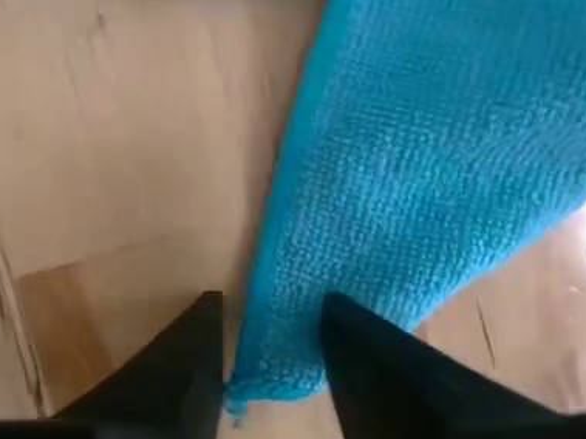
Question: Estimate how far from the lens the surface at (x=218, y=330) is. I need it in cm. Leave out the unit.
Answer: 8.5

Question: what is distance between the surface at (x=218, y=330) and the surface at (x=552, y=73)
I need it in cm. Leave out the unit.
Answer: 8.2

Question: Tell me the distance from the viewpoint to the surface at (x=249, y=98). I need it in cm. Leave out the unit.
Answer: 10.0

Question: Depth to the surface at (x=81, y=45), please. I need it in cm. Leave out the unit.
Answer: 8.6

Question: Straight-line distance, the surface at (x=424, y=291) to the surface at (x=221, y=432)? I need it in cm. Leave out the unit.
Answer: 5.0

